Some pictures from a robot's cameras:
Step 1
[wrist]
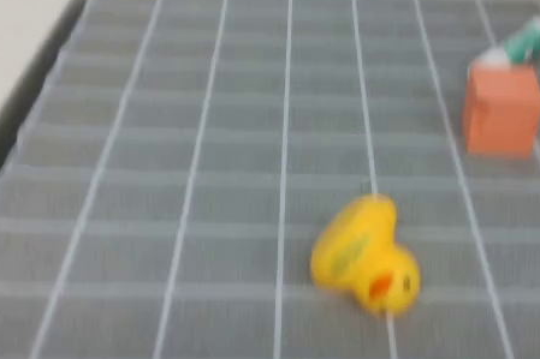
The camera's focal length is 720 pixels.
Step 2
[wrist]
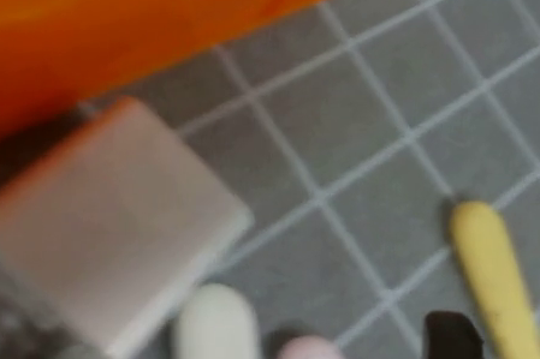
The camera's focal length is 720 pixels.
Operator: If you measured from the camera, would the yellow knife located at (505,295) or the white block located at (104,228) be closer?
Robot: The white block.
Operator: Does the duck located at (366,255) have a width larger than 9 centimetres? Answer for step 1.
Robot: Nope.
